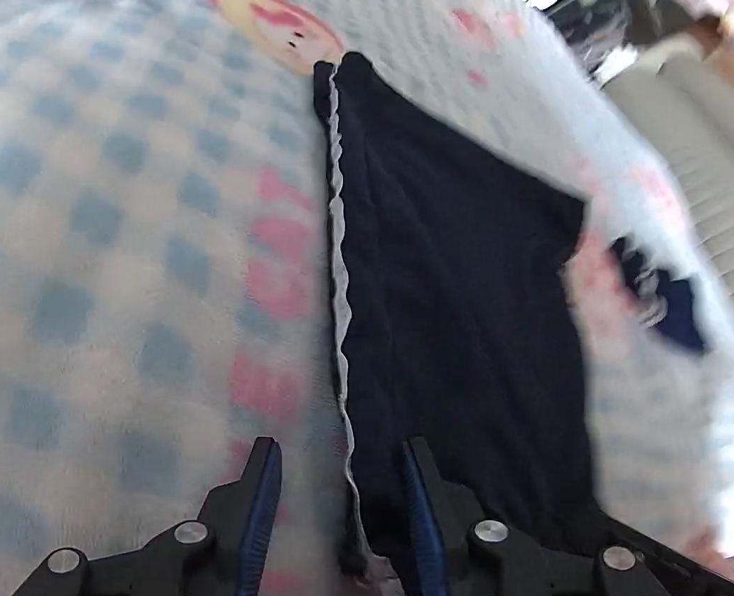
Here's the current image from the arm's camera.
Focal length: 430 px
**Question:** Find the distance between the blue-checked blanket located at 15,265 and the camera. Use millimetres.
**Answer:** 88 millimetres

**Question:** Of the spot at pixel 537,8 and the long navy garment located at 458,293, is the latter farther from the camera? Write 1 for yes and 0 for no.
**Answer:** 0

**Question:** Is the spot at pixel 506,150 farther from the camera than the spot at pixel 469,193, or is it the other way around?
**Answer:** the spot at pixel 506,150

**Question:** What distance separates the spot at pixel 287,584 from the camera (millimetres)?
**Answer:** 103 millimetres

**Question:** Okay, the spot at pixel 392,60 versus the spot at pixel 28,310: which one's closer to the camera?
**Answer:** the spot at pixel 28,310

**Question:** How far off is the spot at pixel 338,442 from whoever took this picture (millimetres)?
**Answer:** 134 millimetres

